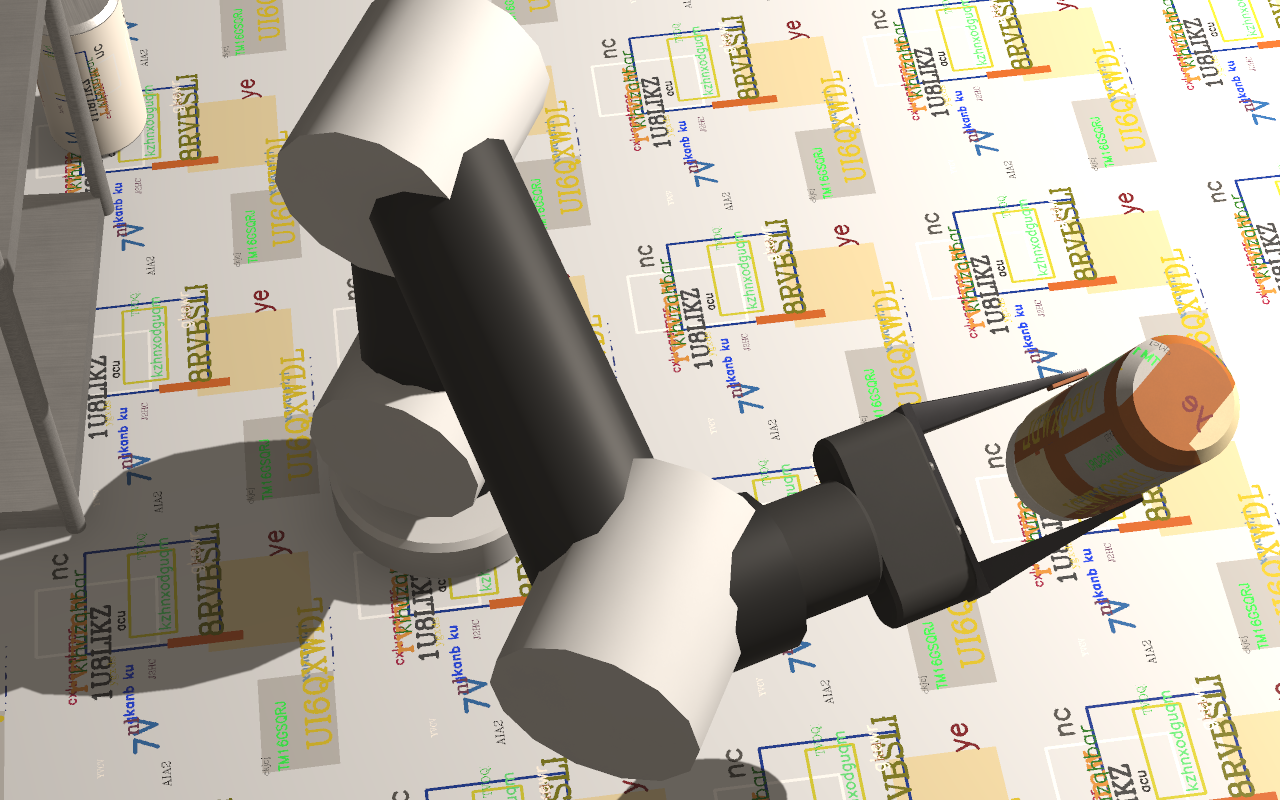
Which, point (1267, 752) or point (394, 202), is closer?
point (394, 202)

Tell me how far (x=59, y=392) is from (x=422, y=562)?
26.7cm

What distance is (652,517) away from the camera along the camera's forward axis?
50.00 inches

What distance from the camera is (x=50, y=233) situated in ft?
5.808

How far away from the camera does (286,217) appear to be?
1.799 m

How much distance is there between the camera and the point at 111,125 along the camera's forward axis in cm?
181.2

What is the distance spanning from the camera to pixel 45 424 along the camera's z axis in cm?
156.1

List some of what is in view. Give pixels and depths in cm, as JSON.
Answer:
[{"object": "jar", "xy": [1124, 429], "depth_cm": 131.2}]

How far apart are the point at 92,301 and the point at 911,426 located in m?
0.634

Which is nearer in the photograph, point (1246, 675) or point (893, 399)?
point (1246, 675)

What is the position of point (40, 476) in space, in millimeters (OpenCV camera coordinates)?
(-364, 46, 1653)

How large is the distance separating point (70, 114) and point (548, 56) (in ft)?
1.119

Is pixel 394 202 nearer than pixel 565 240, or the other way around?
pixel 394 202

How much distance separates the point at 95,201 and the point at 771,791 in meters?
0.611

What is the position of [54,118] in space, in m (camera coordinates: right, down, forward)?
(-0.389, -0.187, 1.811)

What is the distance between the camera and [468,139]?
4.460ft

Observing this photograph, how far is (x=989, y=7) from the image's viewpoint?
1906 millimetres

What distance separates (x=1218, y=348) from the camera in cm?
172.0
